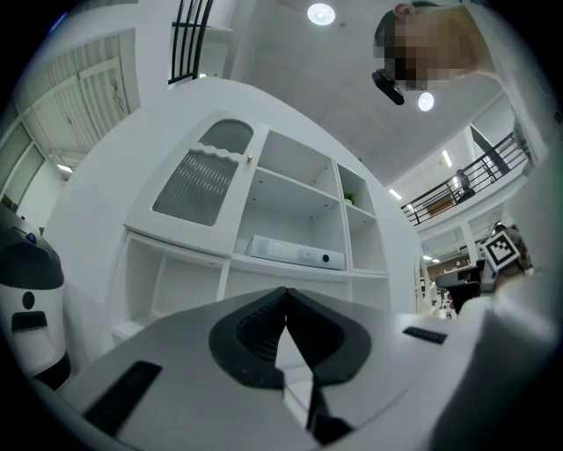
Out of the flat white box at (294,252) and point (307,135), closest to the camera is the flat white box at (294,252).
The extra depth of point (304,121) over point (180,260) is 40.1 inches.
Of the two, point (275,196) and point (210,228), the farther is point (275,196).
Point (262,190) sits 21.7 inches from the camera.
